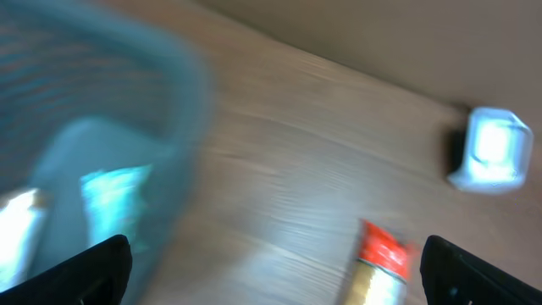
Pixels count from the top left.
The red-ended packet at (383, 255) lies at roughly 433 mm from the camera.
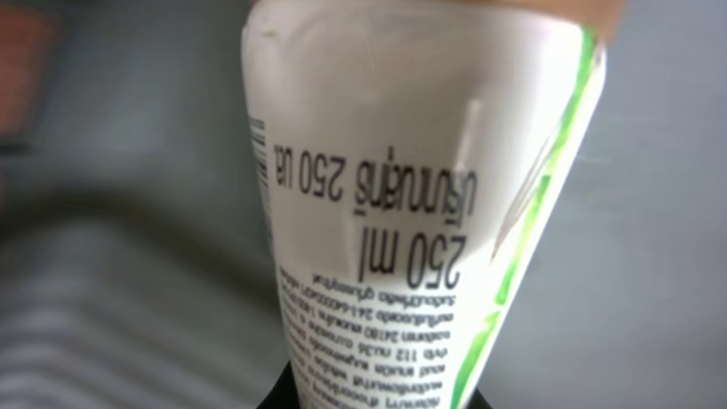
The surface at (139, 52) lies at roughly 116 mm from the camera.
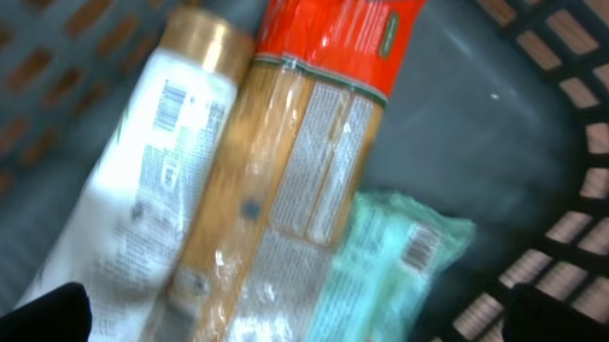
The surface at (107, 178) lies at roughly 201 mm from the camera.
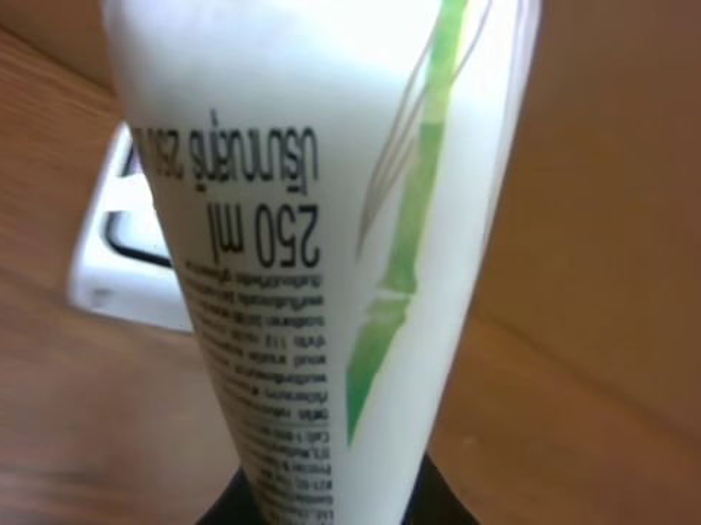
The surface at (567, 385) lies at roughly 495 mm from the camera.
